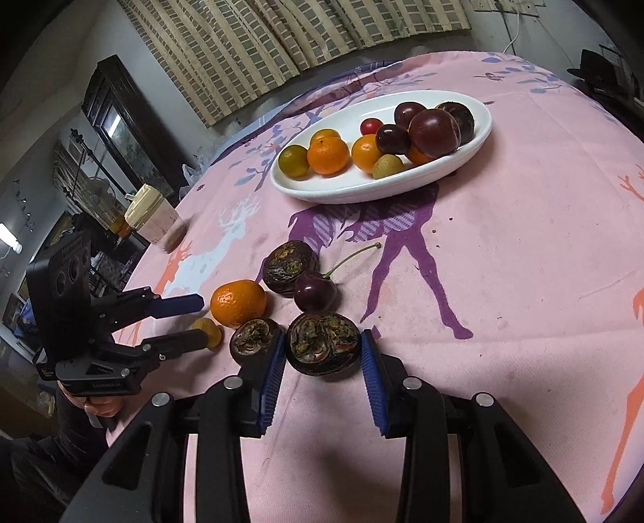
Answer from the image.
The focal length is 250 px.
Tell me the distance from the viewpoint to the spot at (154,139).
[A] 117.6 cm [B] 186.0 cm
[A]
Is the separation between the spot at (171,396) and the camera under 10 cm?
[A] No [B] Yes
[B]
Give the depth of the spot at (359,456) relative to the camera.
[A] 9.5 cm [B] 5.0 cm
[A]
